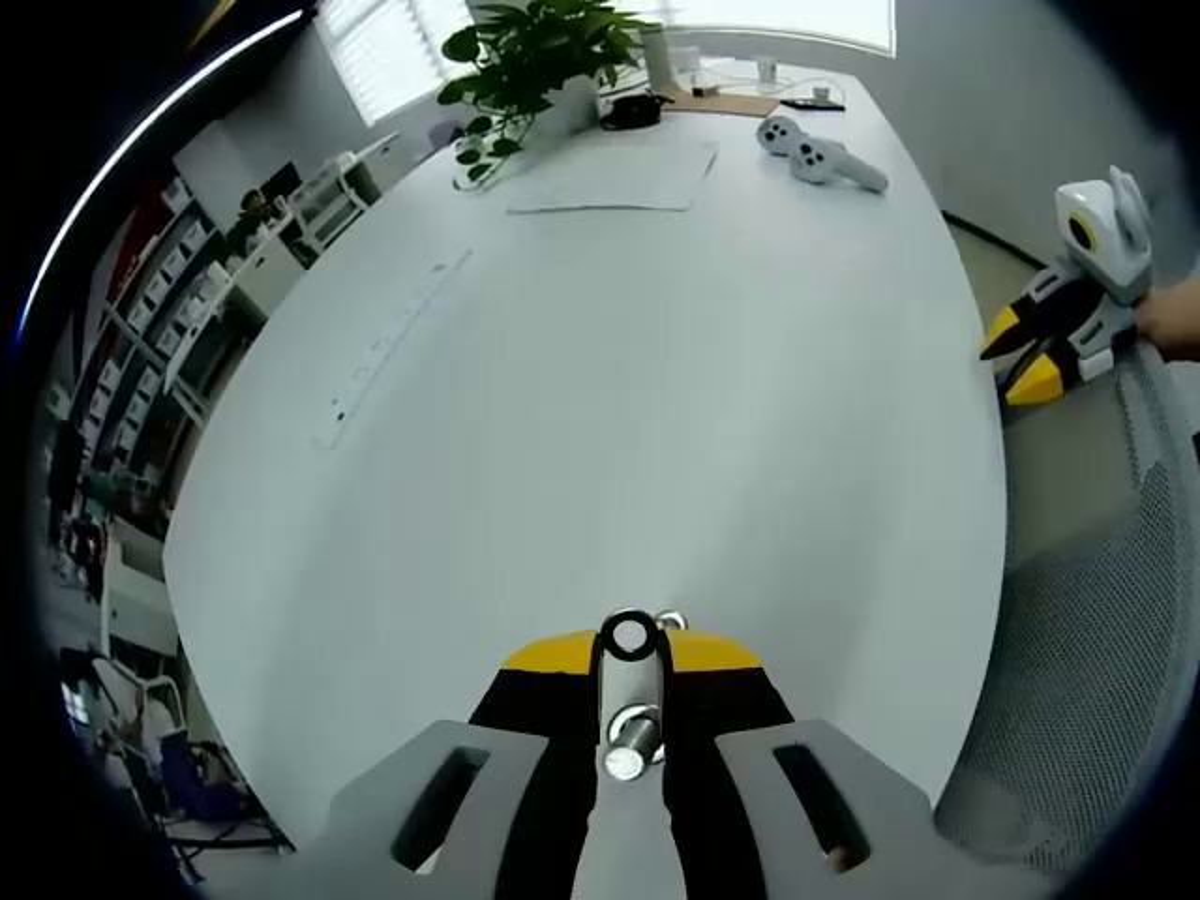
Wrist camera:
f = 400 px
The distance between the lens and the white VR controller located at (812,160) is 350 millimeters.
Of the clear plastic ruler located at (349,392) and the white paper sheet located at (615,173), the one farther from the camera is the white paper sheet.
